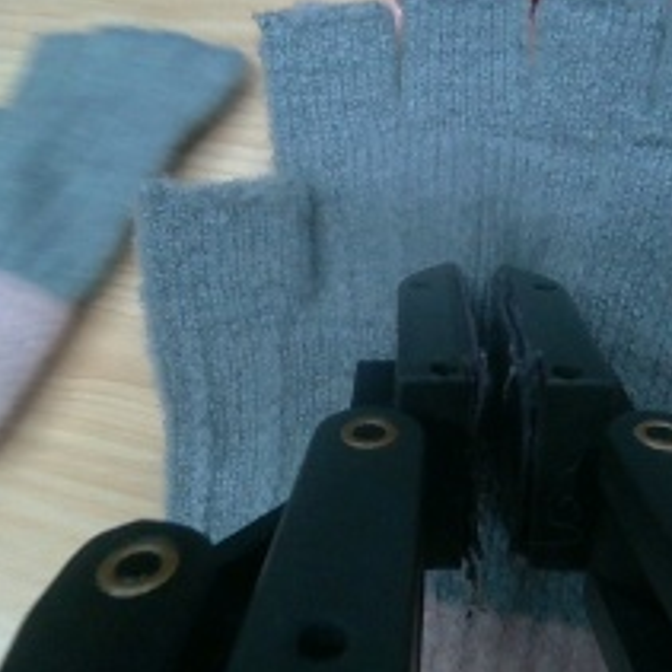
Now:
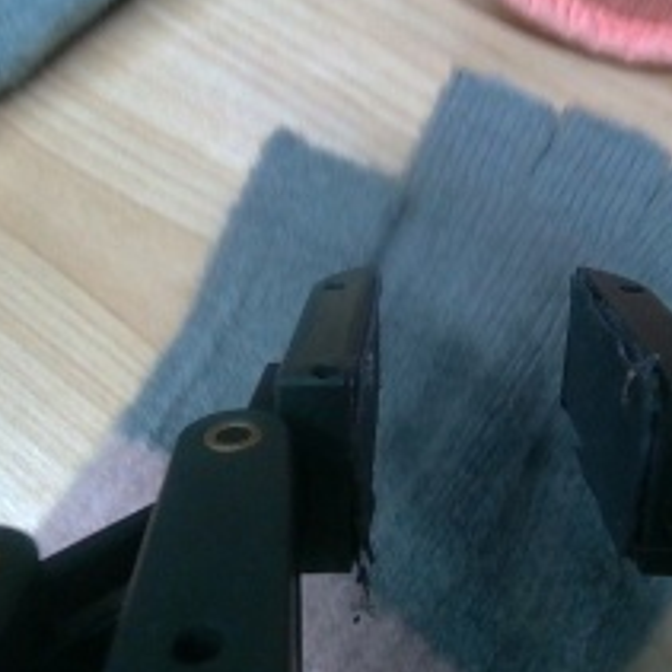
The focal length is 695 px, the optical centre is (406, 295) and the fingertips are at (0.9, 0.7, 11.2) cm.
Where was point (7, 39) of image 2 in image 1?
[92, 249]
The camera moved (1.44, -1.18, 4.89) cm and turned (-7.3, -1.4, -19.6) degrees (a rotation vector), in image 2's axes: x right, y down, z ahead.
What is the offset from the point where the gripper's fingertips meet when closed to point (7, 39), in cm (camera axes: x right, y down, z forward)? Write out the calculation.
Match in image 1: (92, 249)
Lens distortion: small
Corrected for the turn = (92, 249) rotated by (7.3, 1.4, 19.6) degrees = (153, 59)
Shift in x = 153 - 7 = 146 px
Pixels from centre = 153 - 406 = -253 px
Depth = (focal length · move right - pixels from centre · move ahead) / shift = (695 · 1.44 - (-253) · 4.89) / 146 = (1000.8 - (-1237.17)) / 146 = 2237.97 / 146 = 15.3 cm
Right of the camera = (x - centre x) · depth / focal length = (7 - 406) · 15.3 / 695 = -8.8 cm
Down from the camera = (y - centre y) · depth / focal length = (39 - 295) · 15.3 / 695 = -5.6 cm
Offset = (right, down, depth) - fingertips = (-8.8, -5.6, 15.3) - (0.9, 0.7, 11.2) = (-9.7, -6.3, 4.1) cm
Is that point where the fingertips would close? no
